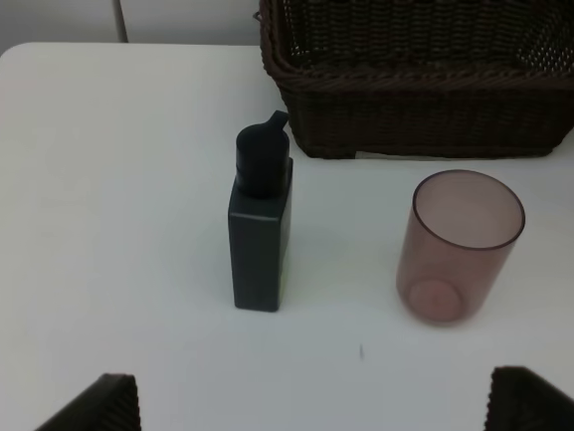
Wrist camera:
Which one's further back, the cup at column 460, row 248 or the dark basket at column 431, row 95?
dark basket
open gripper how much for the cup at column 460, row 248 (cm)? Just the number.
6.3
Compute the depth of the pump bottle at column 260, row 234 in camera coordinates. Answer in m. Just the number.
0.372
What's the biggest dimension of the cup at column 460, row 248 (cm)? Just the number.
11.0
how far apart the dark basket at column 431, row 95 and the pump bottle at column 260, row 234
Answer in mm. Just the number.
199
